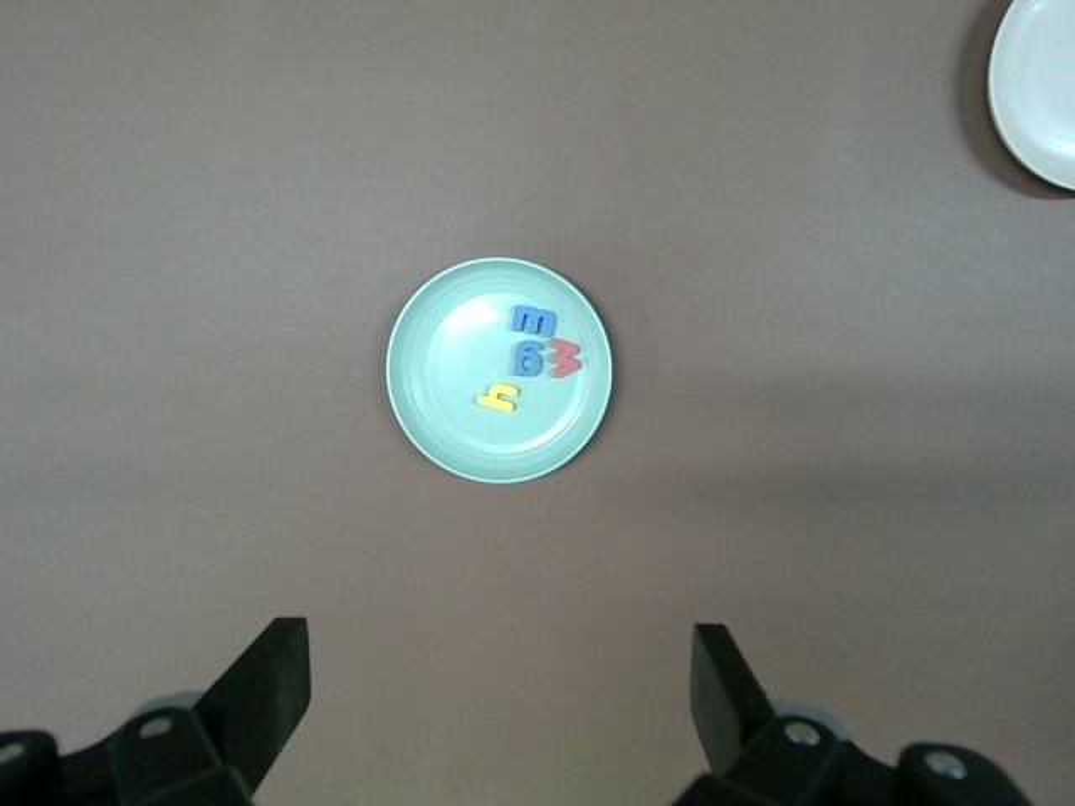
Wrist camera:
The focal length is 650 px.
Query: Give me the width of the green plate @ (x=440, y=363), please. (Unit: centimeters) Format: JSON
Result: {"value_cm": 19.9}
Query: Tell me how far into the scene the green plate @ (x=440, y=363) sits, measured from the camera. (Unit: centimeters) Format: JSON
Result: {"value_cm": 59.6}
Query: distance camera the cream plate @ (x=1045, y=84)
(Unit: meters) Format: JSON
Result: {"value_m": 0.535}
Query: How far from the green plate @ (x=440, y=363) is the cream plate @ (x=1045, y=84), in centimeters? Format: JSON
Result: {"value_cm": 56.0}
